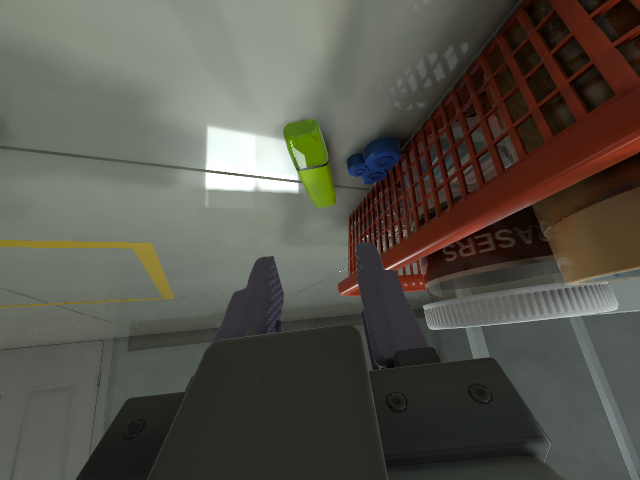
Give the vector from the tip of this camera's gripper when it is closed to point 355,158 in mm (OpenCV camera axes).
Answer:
(29, -81, 59)

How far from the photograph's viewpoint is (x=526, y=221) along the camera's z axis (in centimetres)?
15.9

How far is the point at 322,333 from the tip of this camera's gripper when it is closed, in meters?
0.105

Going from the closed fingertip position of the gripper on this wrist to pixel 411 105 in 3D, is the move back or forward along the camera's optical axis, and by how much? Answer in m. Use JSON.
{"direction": "forward", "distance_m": 0.020}

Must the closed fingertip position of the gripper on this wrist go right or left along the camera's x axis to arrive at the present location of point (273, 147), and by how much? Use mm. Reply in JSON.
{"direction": "left", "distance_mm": 33}

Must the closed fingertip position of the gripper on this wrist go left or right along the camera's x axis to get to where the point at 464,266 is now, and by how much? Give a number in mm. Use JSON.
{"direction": "right", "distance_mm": 89}

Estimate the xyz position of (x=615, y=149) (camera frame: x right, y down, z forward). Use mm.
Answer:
(84, -26, 79)

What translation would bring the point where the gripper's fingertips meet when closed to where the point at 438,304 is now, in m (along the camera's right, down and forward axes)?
(0.077, 0.024, 0.021)

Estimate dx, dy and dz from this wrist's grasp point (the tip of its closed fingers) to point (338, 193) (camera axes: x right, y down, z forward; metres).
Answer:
(0.020, -0.064, 0.122)

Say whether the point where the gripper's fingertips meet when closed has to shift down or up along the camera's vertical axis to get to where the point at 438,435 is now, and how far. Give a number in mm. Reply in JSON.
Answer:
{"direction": "down", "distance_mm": 21}

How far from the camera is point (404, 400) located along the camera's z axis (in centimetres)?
6.1

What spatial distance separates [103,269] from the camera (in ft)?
1.401

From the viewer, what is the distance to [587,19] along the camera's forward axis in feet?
0.317

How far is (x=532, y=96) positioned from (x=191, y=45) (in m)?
0.150

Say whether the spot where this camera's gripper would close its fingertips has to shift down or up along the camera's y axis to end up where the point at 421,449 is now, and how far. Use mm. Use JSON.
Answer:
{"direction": "down", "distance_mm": 22}

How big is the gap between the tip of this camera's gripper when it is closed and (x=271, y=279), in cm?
3.0

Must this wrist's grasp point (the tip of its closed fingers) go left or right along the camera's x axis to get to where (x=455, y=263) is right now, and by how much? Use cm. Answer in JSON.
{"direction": "right", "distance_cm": 8.6}

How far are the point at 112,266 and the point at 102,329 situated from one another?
3.766 ft

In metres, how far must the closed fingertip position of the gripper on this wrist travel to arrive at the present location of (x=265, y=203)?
0.147

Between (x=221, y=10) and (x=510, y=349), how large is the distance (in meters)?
2.788
